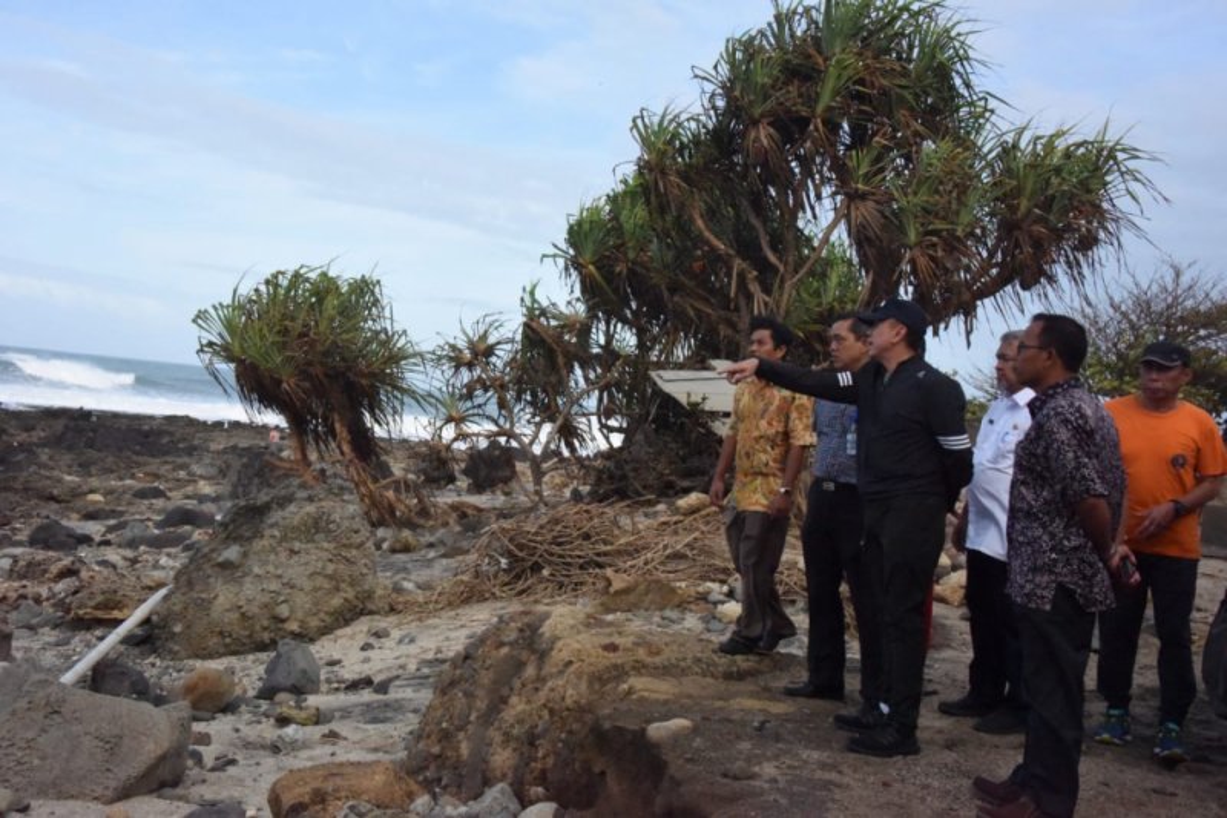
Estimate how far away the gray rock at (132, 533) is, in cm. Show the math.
Edges: (115, 535), (153, 534)
True size ≈ 39.9 cm
Apparent size = √((153 − 115)² + (535 − 534)²) = 38 px
Focal length ≈ 1320 px
Depth = focal length × true size / apparent size = 1320 × 39.9 / 38 = 1386.0 cm
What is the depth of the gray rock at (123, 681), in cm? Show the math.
Edges: (90, 675), (151, 685)
True size ≈ 31.9 cm
Apparent size = √((151 − 90)² + (685 − 675)²) = 62 px
Depth = focal length × true size / apparent size = 1320 × 31.9 / 62 = 679.2 cm
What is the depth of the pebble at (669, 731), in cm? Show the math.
Edges: (645, 735), (693, 725)
True size ≈ 17.7 cm
Apparent size = √((693 − 645)² + (735 − 725)²) = 49 px
Depth = focal length × true size / apparent size = 1320 × 17.7 / 49 = 476.8 cm
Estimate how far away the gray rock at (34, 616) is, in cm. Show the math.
Edges: (8, 615), (54, 614)
True size ≈ 32.9 cm
Apparent size = √((54 − 8)² + (615 − 614)²) = 46 px
Depth = focal length × true size / apparent size = 1320 × 32.9 / 46 = 944.1 cm
